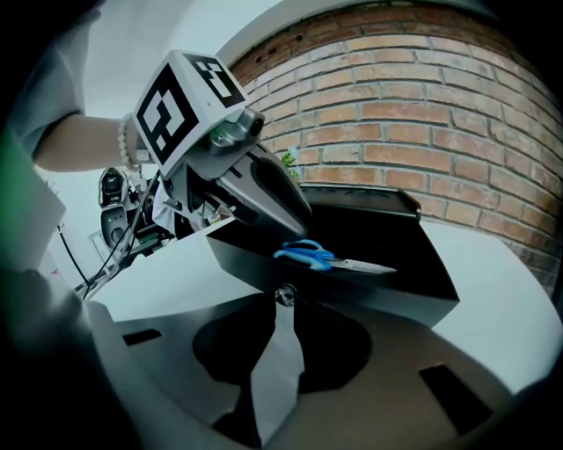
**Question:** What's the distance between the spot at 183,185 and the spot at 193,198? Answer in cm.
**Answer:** 1.7 cm

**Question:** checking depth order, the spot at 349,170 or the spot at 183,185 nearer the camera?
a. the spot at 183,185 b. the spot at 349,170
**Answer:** a.

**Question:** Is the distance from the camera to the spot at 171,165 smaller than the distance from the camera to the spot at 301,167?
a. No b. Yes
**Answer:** b.

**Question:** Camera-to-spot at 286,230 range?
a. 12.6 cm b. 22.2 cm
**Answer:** a.

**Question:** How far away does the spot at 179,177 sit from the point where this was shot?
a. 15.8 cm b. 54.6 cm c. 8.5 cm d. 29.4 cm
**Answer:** c.

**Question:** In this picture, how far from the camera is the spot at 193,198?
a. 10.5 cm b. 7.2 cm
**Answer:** a.

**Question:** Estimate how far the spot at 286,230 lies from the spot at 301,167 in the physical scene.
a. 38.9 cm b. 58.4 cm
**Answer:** a.

